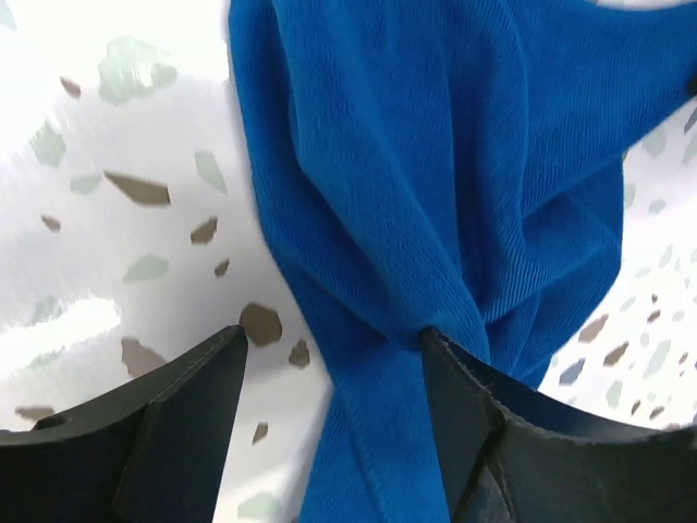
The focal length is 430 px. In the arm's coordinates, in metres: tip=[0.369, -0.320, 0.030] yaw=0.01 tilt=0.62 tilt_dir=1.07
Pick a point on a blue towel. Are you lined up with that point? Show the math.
Blue towel: at (437, 142)
Where the gripper would land if it went straight down: (324, 323)
Error right in the image ≈ 0.037 m
Error up in the image ≈ 0.065 m
Image right, in the arm's axes = (cos(yaw), sin(yaw)) = (cos(0.01), sin(0.01)) = (1.000, 0.010)
Image up, in the arm's axes = (-sin(yaw), cos(yaw)) = (-0.010, 1.000)
Move = error right × image right + error up × image up = 0.037 × (1.000, 0.010) + 0.065 × (-0.010, 1.000) = (0.036, 0.065) m
Target = tip + move = (0.369, -0.320) + (0.036, 0.065) = (0.405, -0.255) m
Length of the move = √(0.036² + 0.065²) = 0.074 m
Lined up (within 0.02 m)? 0.074 ≥ 0.02, so no
